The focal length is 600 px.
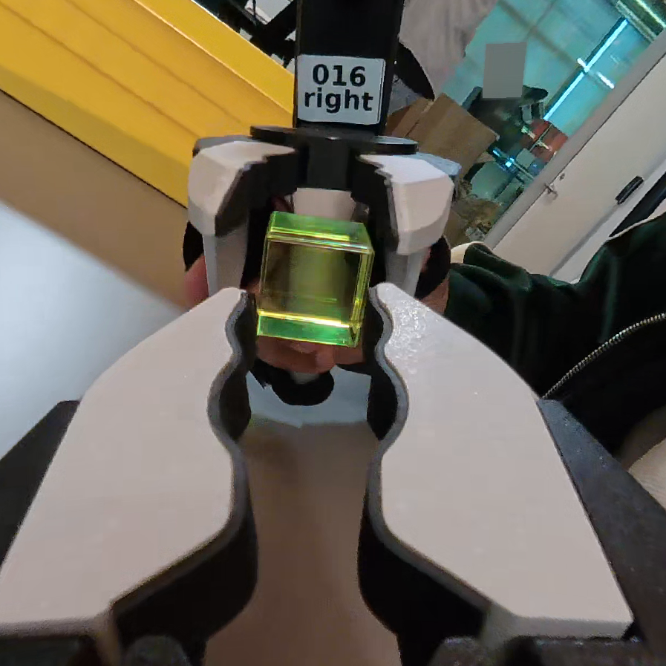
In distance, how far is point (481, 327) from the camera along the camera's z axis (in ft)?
1.239

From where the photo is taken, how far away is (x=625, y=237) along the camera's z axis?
0.406 meters

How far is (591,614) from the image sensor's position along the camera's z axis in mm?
64

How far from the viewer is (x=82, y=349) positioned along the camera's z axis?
252 mm

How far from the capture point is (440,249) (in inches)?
9.25

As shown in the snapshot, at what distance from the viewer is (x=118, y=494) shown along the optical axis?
0.077 metres

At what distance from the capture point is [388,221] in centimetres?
16.1

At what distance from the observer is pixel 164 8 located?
0.545 meters
